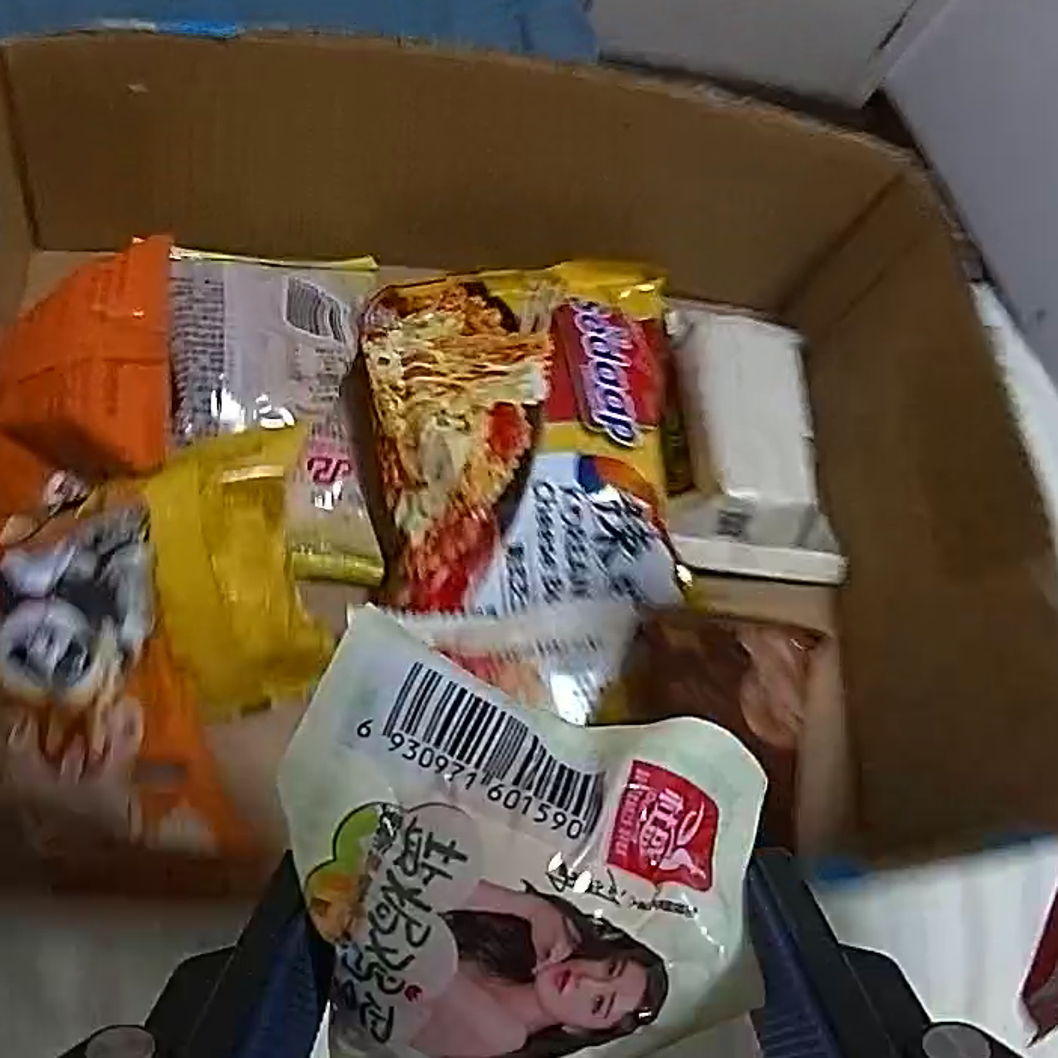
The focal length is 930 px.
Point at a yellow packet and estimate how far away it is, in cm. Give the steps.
Position in the image: (235, 618)
Edges: (219, 436), (257, 708)
Size in pixels = sqrt((257 - 219)**2 + (708 - 436)**2) = 275 px
True size ~ 7.8 cm
Depth = focal length * true size / size in pixels = 930 * 7.8 / 275 = 26.4 cm
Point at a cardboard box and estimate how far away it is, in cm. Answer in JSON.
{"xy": [412, 155], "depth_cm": 28.5}
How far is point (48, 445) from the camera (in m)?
0.24
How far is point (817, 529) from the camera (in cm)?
32.9
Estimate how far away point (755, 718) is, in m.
0.28
